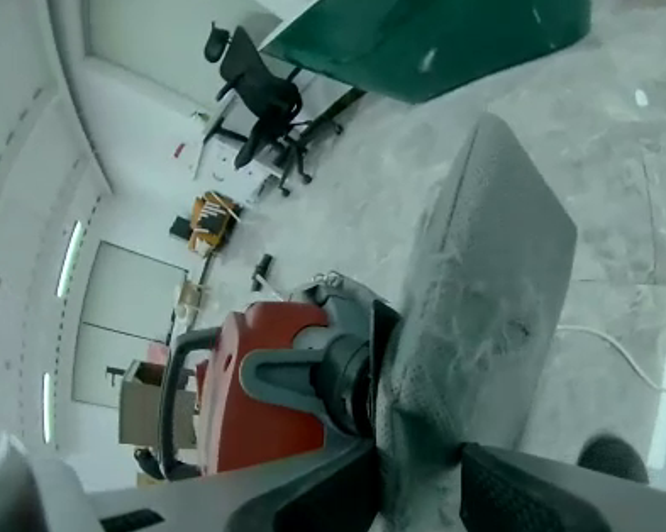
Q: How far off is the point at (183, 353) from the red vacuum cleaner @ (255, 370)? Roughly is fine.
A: roughly 120 mm
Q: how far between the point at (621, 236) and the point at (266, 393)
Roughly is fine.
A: roughly 547 mm
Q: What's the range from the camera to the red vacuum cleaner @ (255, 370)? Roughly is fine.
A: roughly 119 mm
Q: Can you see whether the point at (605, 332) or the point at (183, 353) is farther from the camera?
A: the point at (605, 332)
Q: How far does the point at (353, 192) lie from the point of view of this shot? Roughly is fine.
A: roughly 1144 mm
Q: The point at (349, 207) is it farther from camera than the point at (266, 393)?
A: yes
